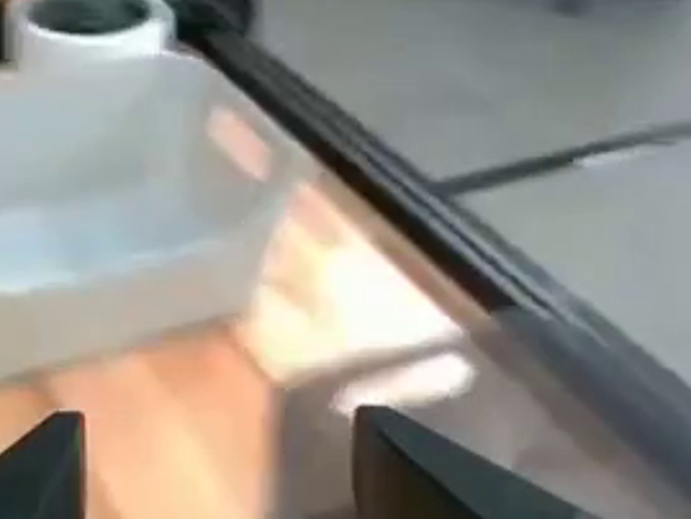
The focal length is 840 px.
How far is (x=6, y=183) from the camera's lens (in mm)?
430

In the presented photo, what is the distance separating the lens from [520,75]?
2.736 meters

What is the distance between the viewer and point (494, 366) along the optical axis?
33.3cm

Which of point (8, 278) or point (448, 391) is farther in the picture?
point (8, 278)

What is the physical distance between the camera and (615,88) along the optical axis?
2777 millimetres

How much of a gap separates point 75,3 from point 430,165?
5.838 ft

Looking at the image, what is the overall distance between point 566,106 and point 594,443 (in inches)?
93.03

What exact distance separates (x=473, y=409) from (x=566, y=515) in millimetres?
266

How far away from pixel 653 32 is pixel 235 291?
3081 mm

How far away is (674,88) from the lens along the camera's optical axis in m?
2.843

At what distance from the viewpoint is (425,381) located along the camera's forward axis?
0.321 meters

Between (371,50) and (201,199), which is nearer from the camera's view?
(201,199)

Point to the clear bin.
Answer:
(73, 214)

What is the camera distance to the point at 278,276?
447 millimetres

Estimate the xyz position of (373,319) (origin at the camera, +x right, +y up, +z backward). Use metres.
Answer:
(0.013, -0.031, -0.437)

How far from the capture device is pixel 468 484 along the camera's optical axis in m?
0.085

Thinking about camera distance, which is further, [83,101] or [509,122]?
[509,122]

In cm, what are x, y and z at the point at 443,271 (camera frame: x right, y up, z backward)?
(5.0, -0.7, -47.8)
